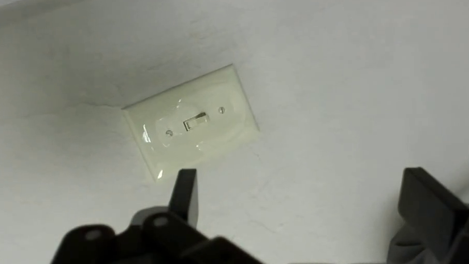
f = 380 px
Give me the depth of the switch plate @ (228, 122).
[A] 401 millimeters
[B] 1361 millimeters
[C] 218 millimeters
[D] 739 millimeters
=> [A]
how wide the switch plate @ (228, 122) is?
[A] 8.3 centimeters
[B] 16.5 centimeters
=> [A]
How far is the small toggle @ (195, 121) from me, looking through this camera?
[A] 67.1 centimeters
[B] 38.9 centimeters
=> [B]
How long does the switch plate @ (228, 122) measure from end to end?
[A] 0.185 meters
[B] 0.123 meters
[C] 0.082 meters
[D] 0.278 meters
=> [B]
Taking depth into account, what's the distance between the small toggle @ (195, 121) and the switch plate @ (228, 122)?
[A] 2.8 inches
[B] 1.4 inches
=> [B]
